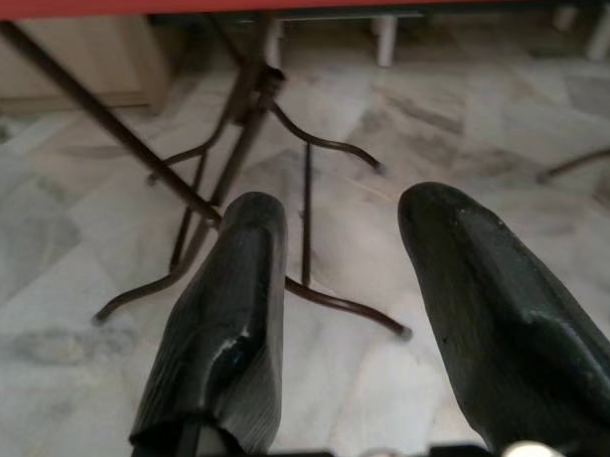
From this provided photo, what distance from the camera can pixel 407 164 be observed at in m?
1.071

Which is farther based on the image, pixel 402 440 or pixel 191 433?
pixel 402 440

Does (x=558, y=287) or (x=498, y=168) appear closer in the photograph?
(x=558, y=287)

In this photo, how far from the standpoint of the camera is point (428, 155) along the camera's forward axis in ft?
3.578

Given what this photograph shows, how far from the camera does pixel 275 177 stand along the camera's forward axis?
1056 mm

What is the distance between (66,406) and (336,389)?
49.8cm

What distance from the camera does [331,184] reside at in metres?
1.032

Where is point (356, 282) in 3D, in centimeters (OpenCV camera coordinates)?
(10.7, 11.4, 85.6)

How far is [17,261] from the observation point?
3.079 ft

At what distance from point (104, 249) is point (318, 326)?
537mm

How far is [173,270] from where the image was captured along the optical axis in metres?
0.713

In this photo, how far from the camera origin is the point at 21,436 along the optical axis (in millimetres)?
717

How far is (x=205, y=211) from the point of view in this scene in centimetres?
57.5

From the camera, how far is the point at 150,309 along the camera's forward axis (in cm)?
84.7

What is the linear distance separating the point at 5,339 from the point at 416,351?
83.2 centimetres

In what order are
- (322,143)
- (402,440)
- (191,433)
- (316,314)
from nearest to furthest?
1. (191,433)
2. (402,440)
3. (316,314)
4. (322,143)

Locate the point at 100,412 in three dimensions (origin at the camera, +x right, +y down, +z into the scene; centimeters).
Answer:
(-37.1, 33.4, 73.1)

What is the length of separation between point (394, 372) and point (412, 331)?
0.294 ft

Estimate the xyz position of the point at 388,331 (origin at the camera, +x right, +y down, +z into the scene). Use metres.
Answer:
(0.164, 0.202, 0.794)

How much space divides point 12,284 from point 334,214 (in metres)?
0.750

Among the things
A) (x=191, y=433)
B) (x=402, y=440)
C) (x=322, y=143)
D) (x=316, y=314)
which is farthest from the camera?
(x=322, y=143)

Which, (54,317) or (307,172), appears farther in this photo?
(307,172)

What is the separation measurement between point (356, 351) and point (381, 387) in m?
0.079
